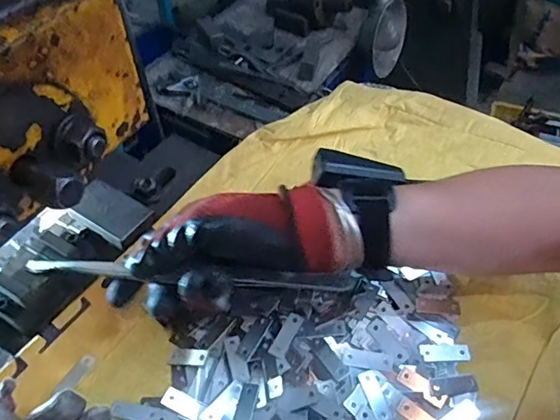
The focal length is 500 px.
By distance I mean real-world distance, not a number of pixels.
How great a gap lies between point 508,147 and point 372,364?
0.263m

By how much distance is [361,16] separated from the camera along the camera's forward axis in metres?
1.034

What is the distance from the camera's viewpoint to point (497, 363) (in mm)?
356

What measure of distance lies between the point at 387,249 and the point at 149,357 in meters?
0.191

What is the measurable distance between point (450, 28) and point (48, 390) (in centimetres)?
115.8

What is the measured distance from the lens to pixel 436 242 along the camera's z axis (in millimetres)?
330

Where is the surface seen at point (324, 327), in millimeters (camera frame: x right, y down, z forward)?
(33, 86, 370)

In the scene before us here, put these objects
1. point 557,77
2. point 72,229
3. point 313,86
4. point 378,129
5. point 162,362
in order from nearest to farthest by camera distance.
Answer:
point 162,362
point 72,229
point 378,129
point 313,86
point 557,77

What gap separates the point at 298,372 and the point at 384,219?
123 mm

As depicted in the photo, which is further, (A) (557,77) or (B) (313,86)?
(A) (557,77)

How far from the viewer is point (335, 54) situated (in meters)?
0.957

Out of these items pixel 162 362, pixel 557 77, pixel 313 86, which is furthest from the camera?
pixel 557 77

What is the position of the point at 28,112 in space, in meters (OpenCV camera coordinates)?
(-0.119, -0.046, 0.244)

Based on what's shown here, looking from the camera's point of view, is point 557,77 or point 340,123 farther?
point 557,77

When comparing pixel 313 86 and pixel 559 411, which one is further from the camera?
pixel 313 86

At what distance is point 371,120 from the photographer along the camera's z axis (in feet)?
1.677

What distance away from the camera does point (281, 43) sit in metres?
0.974

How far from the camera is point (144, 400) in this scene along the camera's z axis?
354 mm

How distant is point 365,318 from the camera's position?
0.371 m

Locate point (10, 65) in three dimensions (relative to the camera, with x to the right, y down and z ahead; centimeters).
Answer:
(-11.8, -6.3, 22.5)

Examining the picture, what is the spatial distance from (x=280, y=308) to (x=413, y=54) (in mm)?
1116

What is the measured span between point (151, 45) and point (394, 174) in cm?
102.4

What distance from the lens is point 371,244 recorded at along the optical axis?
0.335m
